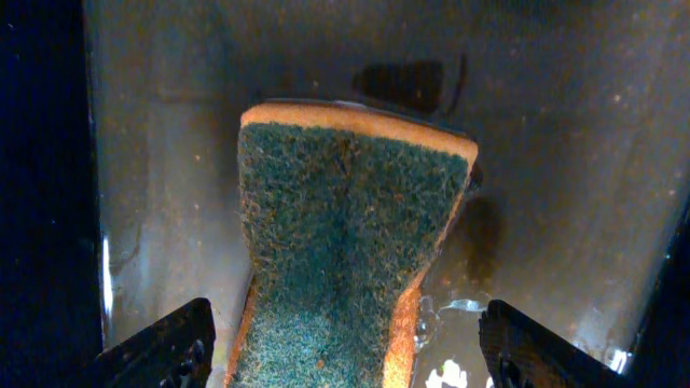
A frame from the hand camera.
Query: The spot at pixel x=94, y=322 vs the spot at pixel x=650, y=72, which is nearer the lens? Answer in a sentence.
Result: The spot at pixel x=650, y=72 sits closer.
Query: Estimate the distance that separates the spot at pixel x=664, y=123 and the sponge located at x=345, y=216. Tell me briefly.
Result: Roughly 8.6 centimeters in a straight line.
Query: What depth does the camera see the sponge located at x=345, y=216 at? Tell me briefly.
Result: 7.7 centimeters.
